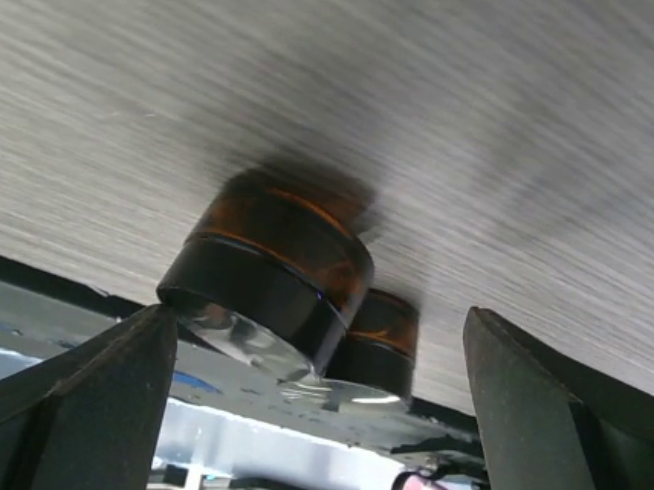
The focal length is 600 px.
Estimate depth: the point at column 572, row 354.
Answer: 22.0 cm.
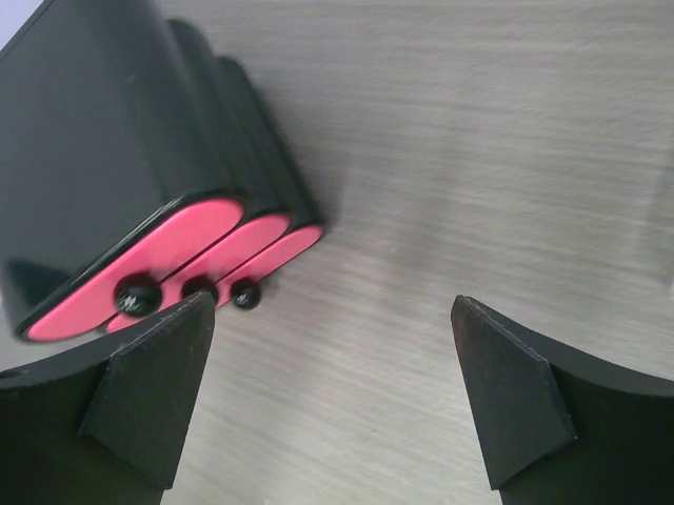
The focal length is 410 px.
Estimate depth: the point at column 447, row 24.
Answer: 35.5 cm.
